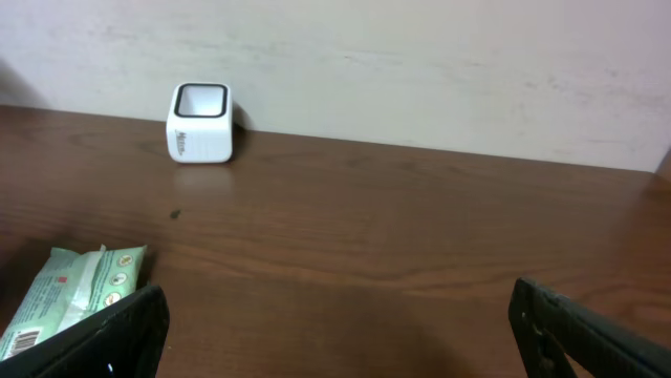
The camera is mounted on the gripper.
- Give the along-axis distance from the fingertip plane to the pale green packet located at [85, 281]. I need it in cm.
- Approximately 13.7 cm.
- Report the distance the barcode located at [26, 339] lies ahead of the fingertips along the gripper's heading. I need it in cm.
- Estimated 9.4 cm.
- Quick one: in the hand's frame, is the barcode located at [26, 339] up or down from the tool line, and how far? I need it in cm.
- The TCP, moving up or down in the tool frame to center on the barcode located at [26, 339], needs to go 12.0 cm down.
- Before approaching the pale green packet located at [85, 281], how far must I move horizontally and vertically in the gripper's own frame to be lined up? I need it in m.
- The gripper should go 0.195 m left and 0.106 m down.
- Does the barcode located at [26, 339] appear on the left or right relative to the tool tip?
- Left.
